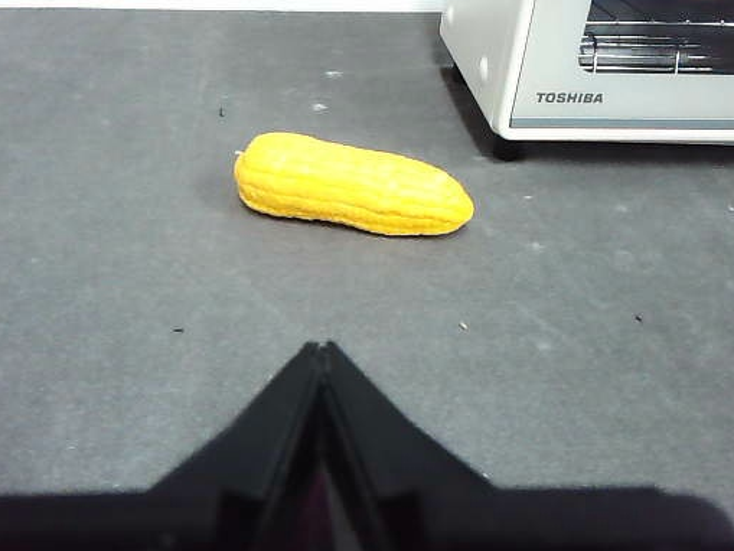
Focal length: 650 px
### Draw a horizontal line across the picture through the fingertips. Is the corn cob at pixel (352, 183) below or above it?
above

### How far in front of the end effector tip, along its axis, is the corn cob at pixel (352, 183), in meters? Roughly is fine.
around 0.23m

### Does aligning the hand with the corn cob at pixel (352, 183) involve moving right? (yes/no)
yes

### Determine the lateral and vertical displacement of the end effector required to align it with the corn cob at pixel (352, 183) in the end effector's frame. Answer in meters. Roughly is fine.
0.02m to the right and 0.03m down

